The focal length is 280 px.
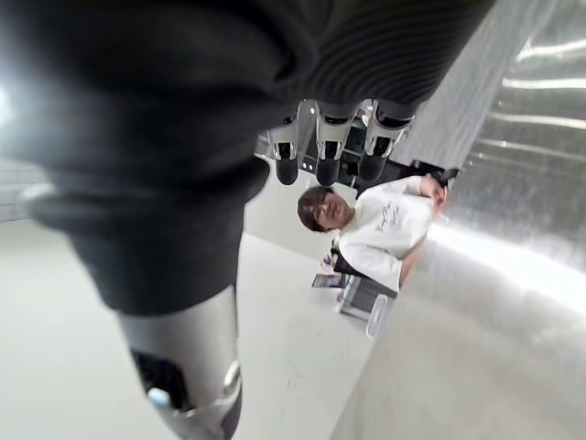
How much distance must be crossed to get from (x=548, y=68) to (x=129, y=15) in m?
0.379

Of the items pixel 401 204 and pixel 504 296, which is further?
pixel 401 204

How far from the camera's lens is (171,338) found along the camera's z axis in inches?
2.64

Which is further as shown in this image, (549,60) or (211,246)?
(549,60)

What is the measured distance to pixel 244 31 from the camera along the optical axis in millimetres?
46

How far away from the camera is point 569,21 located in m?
0.241

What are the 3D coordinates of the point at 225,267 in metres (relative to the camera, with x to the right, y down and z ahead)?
(-0.015, 0.009, 0.068)

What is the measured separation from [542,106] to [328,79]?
30.2 centimetres

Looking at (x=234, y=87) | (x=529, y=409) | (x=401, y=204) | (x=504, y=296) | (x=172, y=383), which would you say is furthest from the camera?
(x=401, y=204)

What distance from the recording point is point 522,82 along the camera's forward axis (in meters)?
0.308

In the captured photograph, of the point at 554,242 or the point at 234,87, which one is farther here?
the point at 554,242

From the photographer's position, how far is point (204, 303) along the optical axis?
67mm

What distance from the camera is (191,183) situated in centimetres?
5.4

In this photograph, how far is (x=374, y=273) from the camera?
129.8 cm

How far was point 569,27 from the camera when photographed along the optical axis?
24.1cm

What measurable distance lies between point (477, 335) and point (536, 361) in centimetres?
7.8

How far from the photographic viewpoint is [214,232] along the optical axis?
0.061 meters

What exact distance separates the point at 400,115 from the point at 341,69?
4.7 cm

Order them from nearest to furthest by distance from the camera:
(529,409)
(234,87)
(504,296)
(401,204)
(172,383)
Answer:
(234,87), (172,383), (529,409), (504,296), (401,204)

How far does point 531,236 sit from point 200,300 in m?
0.265

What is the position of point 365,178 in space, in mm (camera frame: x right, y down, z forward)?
(52, -34, 182)

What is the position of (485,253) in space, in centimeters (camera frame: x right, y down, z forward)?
(20.5, 2.3, 28.5)

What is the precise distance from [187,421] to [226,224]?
0.189 ft
